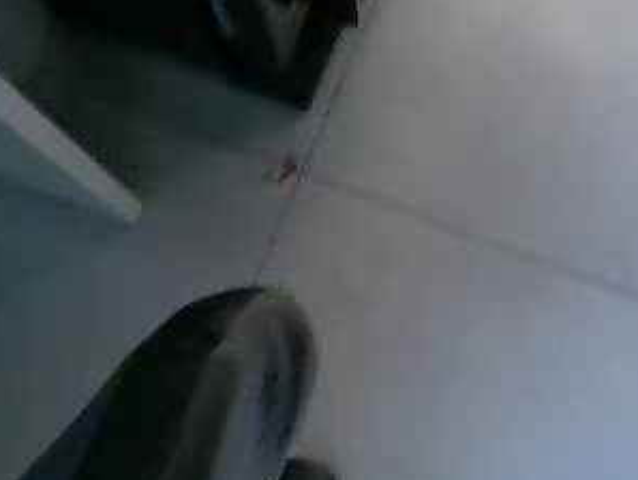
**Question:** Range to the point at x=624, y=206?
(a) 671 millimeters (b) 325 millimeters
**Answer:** a

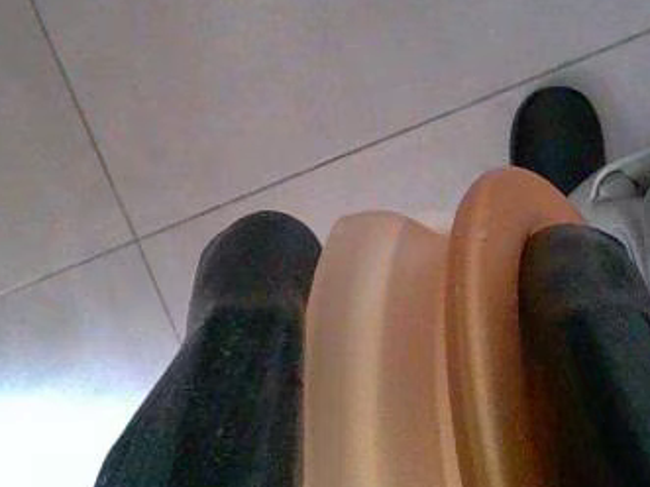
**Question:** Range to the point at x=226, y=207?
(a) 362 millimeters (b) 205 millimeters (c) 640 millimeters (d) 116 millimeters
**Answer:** c

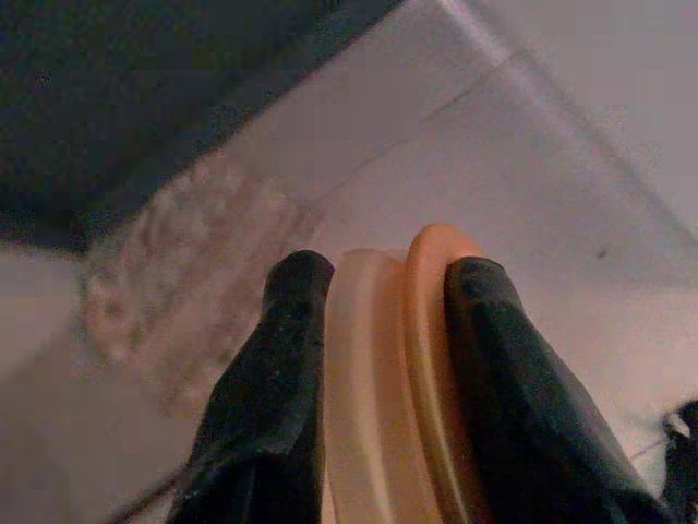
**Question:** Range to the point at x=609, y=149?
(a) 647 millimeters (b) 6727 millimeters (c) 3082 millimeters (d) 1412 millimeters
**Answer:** a

